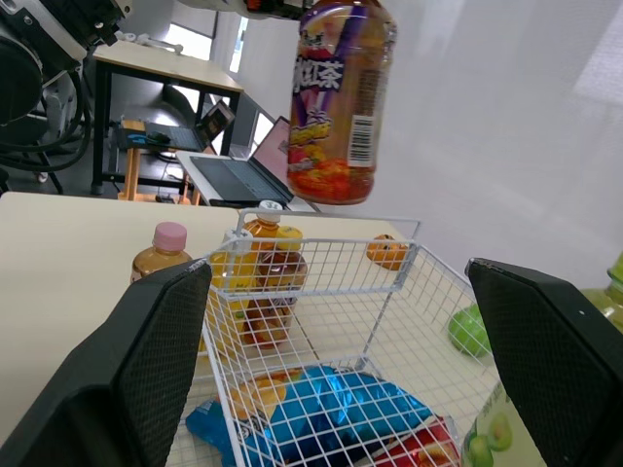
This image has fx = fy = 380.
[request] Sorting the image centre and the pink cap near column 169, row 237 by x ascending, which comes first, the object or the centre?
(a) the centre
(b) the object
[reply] b
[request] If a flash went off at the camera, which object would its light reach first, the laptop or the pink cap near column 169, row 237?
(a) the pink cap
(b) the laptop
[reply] a
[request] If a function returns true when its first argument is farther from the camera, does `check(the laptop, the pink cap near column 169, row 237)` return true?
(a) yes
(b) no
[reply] a
